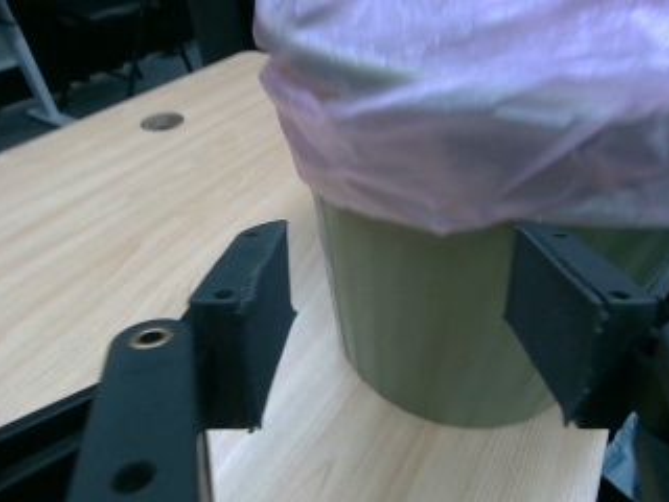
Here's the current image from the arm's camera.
Prompt: Which is closest to the camera between the spot at pixel 542,107 and the round olive-green bin at 425,314? Return JSON.
Response: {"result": "spot at pixel 542,107"}

Prompt: Which is closest to the camera between the spot at pixel 404,279 and the spot at pixel 47,137? Return JSON.
Response: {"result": "spot at pixel 404,279"}

Prompt: Which is closest to the camera between the spot at pixel 47,356 and the spot at pixel 469,434? Return JSON.
Response: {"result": "spot at pixel 469,434"}

Prompt: Which is closest to the camera between the spot at pixel 21,59 and the spot at pixel 180,128? Return JSON.
Response: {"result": "spot at pixel 180,128"}

